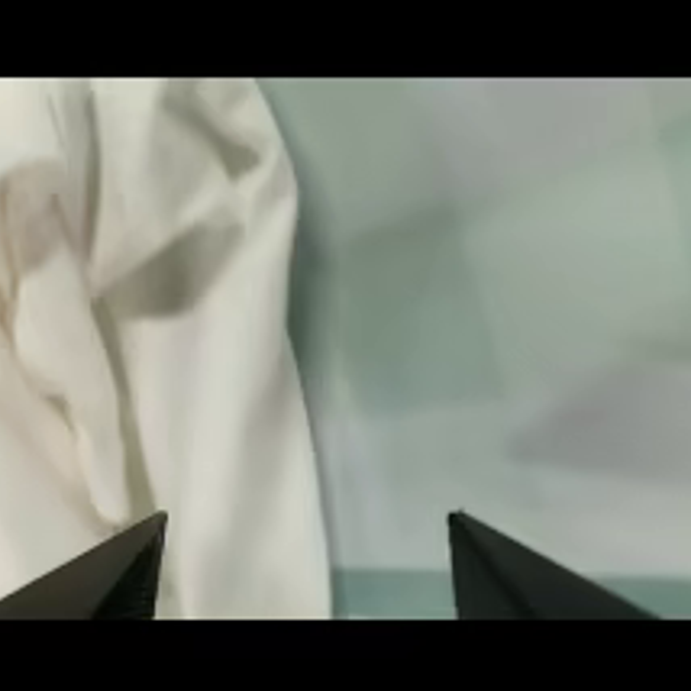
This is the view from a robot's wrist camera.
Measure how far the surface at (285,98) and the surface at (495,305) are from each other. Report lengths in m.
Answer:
Approx. 0.068 m.
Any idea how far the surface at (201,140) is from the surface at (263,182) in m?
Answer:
Approx. 0.019 m.
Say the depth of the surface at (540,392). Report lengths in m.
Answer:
Approx. 0.164 m.
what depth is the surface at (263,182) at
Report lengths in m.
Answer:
Approx. 0.182 m.
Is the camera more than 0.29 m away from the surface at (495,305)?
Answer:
No.
